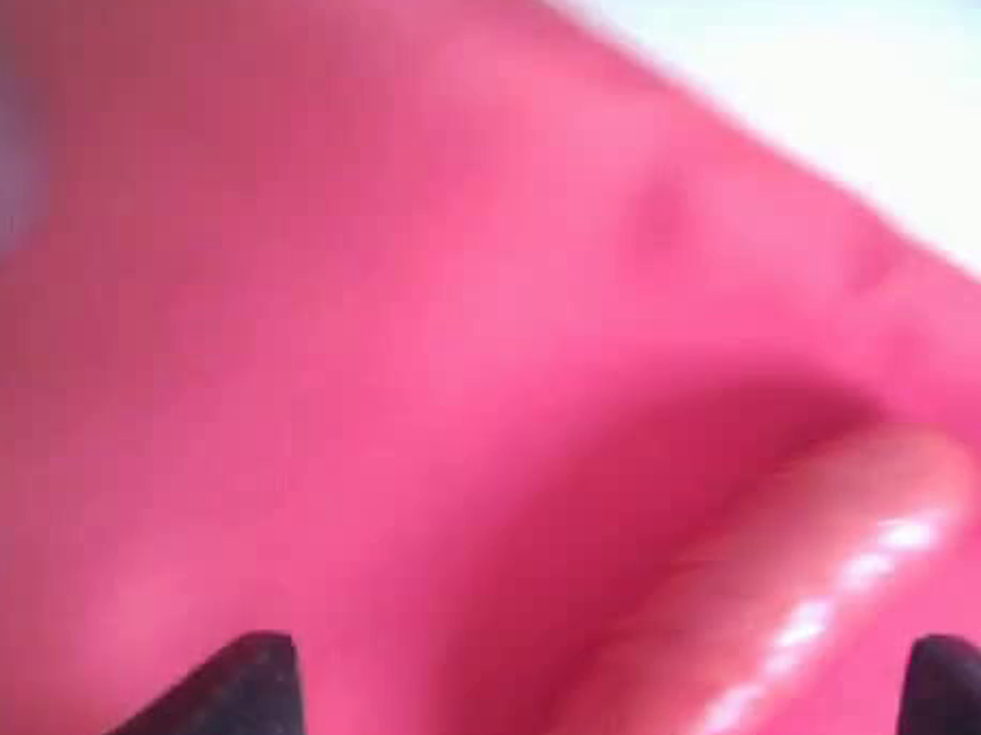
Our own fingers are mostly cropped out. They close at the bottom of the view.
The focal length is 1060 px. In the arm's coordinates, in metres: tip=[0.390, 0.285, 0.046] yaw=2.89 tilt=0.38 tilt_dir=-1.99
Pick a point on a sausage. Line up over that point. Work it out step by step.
Sausage: at (744, 639)
Where the gripper would land: (573, 616)
Gap right in the image ≈ 0.025 m
Gap up in the image ≈ 0.001 m
Image right, in the arm's axes = (cos(yaw), sin(yaw)) = (cos(2.89), sin(2.89)) = (-0.969, 0.249)
Image up, in the arm's axes = (-sin(yaw), cos(yaw)) = (-0.249, -0.969)
Move = gap right · image right + gap up · image up = 0.025 · (-0.969, 0.249) + 0.001 · (-0.249, -0.969) = (-0.024, 0.005) m
New position = tip + move = (0.390, 0.285) + (-0.024, 0.005) = (0.366, 0.290) m
Distance to move = √((-0.024)² + 0.005²) = 0.025 m
Already lined up (within 0.02 m)? 0.025 ≥ 0.02, so no
